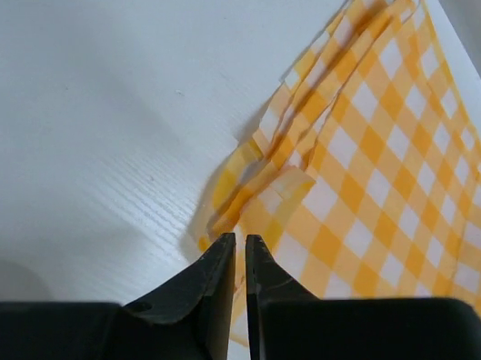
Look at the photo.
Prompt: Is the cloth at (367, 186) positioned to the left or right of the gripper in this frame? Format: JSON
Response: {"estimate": "right"}

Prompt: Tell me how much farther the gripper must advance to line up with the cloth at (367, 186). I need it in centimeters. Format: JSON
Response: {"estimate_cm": 11.4}

